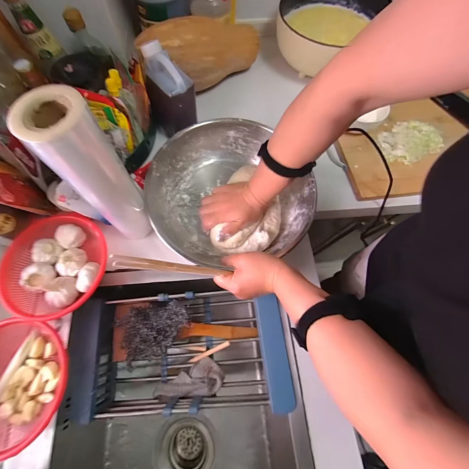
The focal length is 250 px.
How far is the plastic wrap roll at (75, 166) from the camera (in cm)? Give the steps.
Edge pixels: (11, 104), (150, 232)
Real span ≈ 27.5 cm
Span in pixels = √((150 - 11)² + (232 - 104)²) = 189 px
Depth = focal length × real span / span in pixels = 250 × 27.5 / 189 = 36.4 cm
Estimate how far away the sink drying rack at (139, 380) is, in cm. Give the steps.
Edge pixels: (69, 361), (288, 350)
Real span ≈ 41.0 cm
Span in pixels = √((288 - 69)² + (361 - 350)²) = 219 px
Depth = focal length × real span / span in pixels = 250 × 41.0 / 219 = 46.8 cm
